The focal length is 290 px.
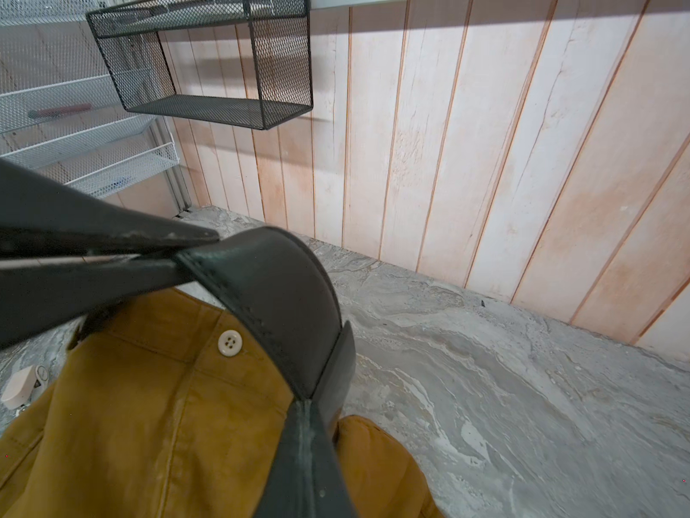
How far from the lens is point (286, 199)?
0.599 meters

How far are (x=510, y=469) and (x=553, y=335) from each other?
19.4 cm

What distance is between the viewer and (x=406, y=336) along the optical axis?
0.426 metres

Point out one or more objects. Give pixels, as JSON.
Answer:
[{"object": "pale button", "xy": [229, 343]}, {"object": "black belt", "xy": [276, 287]}]

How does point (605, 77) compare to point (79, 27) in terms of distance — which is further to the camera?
point (79, 27)

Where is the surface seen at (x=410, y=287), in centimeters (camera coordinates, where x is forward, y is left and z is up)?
(49.8, -10.4, -4.3)

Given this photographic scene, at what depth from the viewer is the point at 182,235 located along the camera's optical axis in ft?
0.243

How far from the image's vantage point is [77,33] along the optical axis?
1.478 feet

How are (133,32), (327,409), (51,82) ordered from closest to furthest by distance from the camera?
(327,409) → (133,32) → (51,82)

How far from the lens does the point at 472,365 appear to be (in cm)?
39.5

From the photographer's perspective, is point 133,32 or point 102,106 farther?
point 102,106

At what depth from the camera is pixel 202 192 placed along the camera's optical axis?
2.368 ft

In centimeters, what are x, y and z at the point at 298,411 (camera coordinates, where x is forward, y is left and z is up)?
(8.7, 1.5, -4.3)

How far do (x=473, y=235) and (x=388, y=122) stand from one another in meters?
0.201

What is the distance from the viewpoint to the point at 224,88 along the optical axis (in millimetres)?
514

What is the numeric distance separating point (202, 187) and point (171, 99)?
0.233 metres

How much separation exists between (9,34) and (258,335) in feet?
2.226

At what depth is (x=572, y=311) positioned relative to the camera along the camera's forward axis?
443mm
